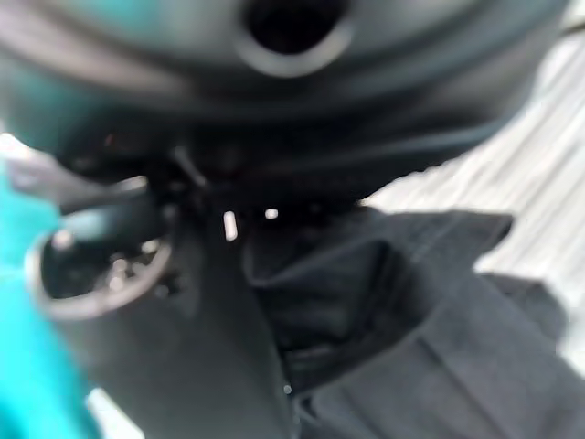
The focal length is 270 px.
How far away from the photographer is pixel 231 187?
72 mm

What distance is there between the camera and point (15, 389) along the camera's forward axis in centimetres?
11.4

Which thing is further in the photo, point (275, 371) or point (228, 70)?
point (275, 371)

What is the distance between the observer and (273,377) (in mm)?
74

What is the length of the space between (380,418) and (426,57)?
10.5cm

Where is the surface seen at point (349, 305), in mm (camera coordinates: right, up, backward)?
(21, -27, -98)

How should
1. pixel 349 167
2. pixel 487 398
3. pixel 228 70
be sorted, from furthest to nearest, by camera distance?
pixel 487 398 → pixel 349 167 → pixel 228 70

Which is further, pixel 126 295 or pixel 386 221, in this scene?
pixel 386 221

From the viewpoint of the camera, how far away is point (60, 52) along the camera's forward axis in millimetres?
42

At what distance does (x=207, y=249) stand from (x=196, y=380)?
0.029 meters

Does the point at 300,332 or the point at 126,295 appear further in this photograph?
the point at 300,332

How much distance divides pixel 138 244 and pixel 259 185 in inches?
1.23

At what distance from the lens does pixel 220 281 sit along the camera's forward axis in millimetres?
65

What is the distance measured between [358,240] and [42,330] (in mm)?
130

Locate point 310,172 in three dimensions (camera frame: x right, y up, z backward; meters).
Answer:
(0.005, 0.014, -0.067)

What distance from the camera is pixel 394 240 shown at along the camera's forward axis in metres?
0.102

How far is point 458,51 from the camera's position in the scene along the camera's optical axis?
1.76 inches

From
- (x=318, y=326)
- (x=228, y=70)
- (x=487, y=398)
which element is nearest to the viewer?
(x=228, y=70)

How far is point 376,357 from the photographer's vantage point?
9.4 centimetres

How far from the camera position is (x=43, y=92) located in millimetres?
44

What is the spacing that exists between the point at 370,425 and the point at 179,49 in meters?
0.118

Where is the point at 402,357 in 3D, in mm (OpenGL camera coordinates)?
(43, -50, -108)

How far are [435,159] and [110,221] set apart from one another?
81 mm
